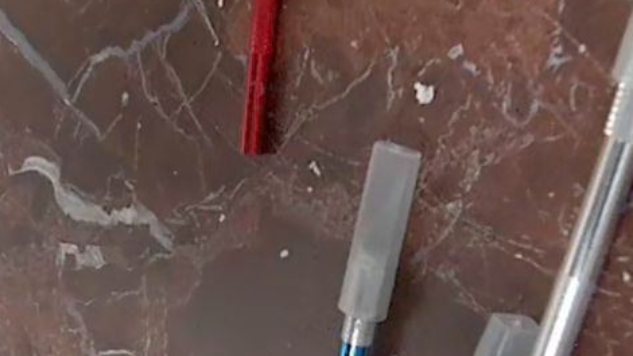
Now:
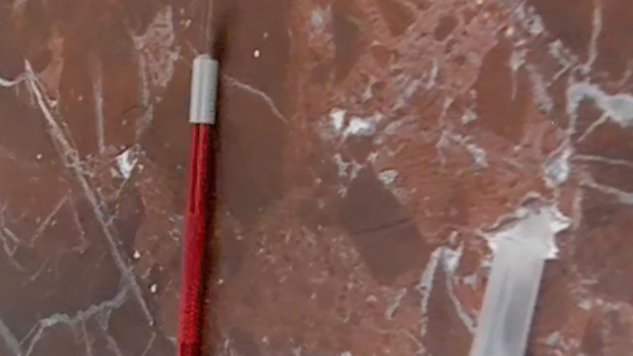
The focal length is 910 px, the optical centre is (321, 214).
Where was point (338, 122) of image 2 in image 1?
out of view
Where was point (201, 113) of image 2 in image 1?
out of view
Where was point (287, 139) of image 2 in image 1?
out of view
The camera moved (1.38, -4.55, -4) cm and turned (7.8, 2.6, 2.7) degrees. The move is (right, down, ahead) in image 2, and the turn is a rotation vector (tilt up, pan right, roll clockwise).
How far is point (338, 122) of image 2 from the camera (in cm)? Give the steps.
Match in image 1: out of view, so can't triangulate
Depth: about 26.4 cm
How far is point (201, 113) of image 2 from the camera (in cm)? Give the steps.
Match in image 1: out of view, so can't triangulate
Depth: about 29.8 cm
